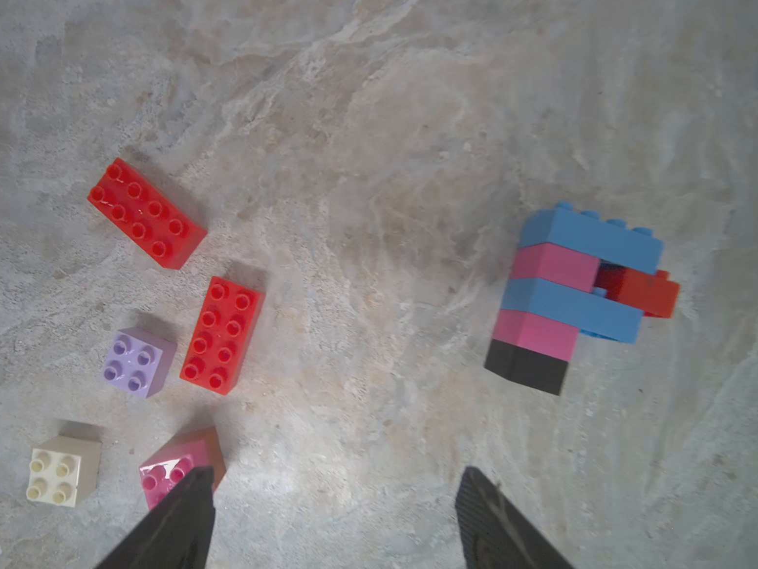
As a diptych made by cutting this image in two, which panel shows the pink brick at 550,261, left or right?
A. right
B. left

A. right

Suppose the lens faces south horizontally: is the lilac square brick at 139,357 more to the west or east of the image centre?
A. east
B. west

A. east

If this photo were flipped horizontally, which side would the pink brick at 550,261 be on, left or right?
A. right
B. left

B. left

